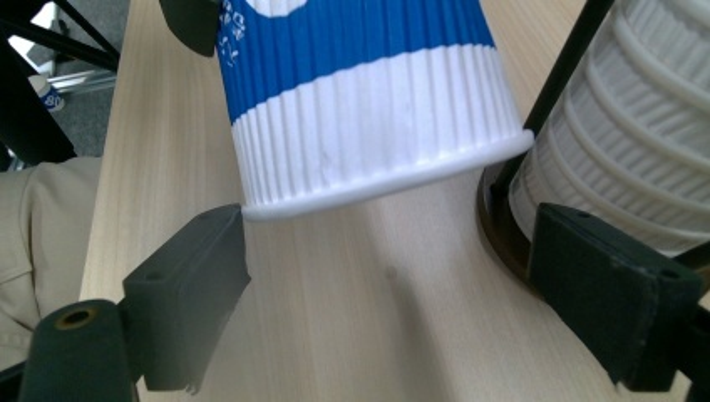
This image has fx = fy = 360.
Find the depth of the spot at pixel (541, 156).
14.3 cm or so.

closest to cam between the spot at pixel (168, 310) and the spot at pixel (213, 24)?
The spot at pixel (168, 310) is closer to the camera.

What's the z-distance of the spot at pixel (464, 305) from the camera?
16.4 cm from the camera.

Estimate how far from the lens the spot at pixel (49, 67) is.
Its depth is about 125.1 cm.

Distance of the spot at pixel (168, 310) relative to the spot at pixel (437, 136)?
I'd say 5.2 cm.

